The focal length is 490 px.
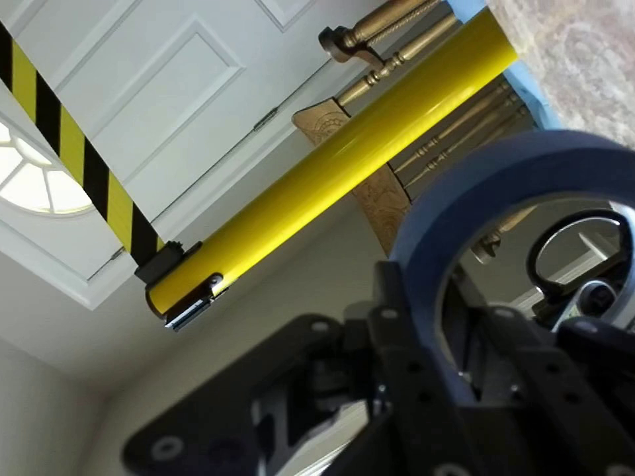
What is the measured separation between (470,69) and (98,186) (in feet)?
1.502

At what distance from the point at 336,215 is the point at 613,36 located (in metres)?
1.833

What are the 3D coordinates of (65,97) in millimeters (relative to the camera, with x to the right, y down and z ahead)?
(-870, -487, 1705)

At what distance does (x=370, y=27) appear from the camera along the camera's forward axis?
3.181 ft

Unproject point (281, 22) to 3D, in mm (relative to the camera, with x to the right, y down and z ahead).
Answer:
(-120, -728, 1642)

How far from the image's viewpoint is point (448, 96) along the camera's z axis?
0.534 m

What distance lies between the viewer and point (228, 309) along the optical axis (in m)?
2.241

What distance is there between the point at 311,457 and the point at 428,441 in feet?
4.111

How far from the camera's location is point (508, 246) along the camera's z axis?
1265 mm

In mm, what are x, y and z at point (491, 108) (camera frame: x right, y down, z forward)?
(435, -324, 1200)

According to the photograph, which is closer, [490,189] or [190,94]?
[490,189]

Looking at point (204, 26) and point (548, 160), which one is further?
point (204, 26)

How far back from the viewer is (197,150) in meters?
1.864

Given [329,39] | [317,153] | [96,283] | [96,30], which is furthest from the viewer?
[96,283]

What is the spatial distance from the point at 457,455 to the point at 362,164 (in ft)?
1.714

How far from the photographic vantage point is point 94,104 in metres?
1.729

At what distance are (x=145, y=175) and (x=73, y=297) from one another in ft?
2.339

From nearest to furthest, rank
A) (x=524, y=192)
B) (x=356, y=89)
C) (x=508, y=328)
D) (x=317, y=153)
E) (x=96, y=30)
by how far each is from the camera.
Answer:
(x=508, y=328), (x=524, y=192), (x=317, y=153), (x=356, y=89), (x=96, y=30)

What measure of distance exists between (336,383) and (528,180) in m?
0.080

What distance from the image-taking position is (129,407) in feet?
7.531

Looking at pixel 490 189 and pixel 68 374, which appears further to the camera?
pixel 68 374

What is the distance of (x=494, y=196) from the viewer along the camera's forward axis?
14.3 cm

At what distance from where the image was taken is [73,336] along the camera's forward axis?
7.565 ft
